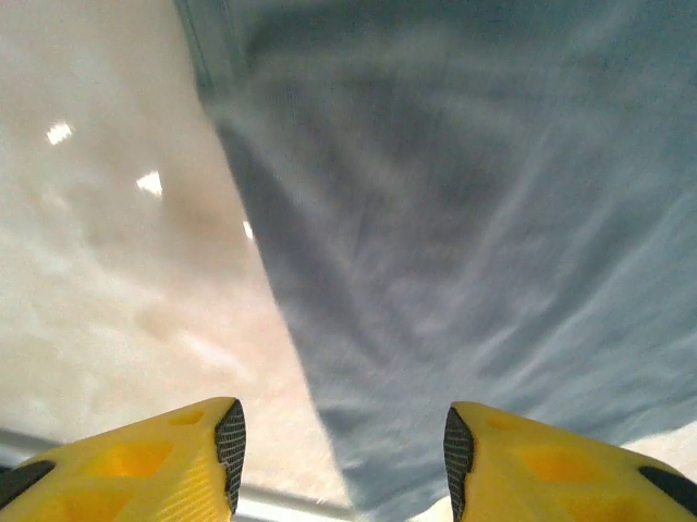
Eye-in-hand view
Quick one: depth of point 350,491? 18.5 cm
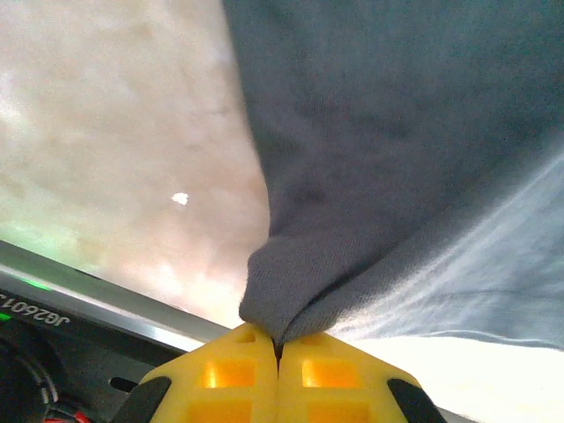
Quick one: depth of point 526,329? 14.8 cm
